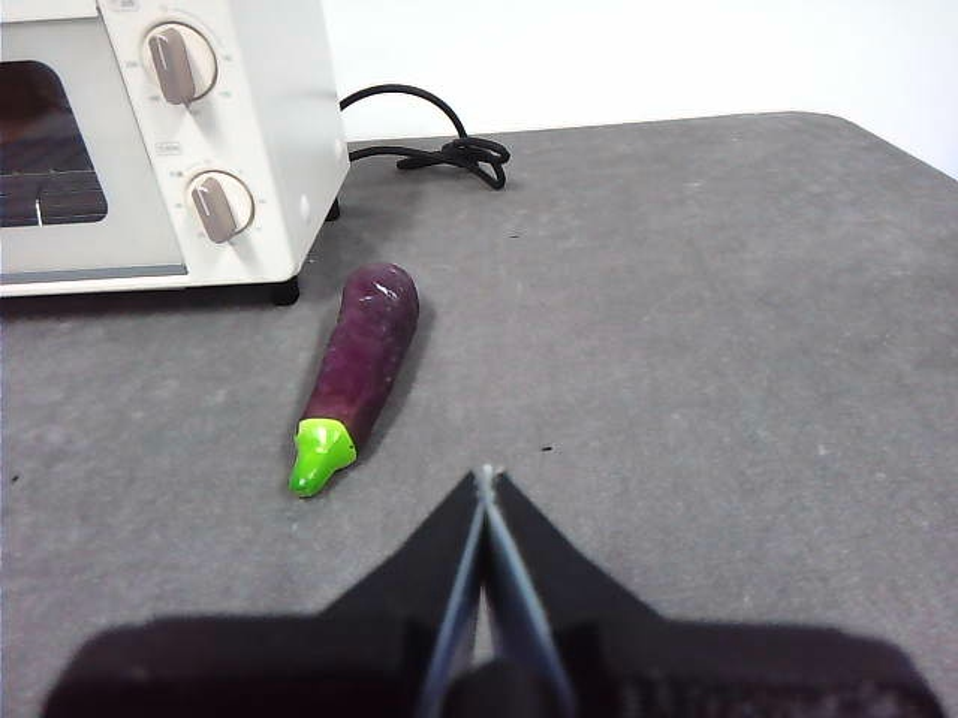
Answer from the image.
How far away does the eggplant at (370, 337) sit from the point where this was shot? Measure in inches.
About 13.4 in.

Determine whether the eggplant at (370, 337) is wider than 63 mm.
No.

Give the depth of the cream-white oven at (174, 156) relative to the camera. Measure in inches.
Estimated at 14.3 in.

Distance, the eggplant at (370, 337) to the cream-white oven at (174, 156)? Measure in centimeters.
The distance is about 14.9 cm.

